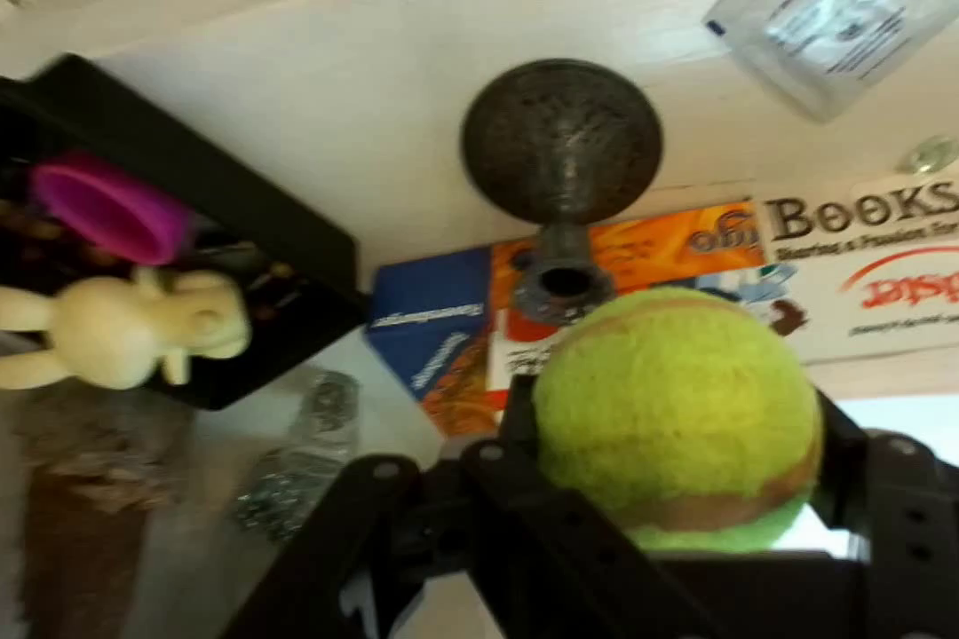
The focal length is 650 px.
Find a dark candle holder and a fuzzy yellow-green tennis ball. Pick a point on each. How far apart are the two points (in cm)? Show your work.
Dark candle holder: pixel (566, 159), depth: about 28.2 cm
Fuzzy yellow-green tennis ball: pixel (678, 408), depth: about 12.7 cm
Gap in the image plane: about 8.9 cm
Depth gap = 28.2 - 12.7 = 15.5 cm
Straight-line distance = sqrt(gap in the image plane^2 + depth gap^2) = sqrt(8.9^2 + 15.5^2) = 17.9 cm
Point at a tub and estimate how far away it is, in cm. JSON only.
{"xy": [225, 192], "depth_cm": 29.0}
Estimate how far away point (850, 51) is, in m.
0.26
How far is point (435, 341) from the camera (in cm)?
34.5
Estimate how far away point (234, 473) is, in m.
0.54
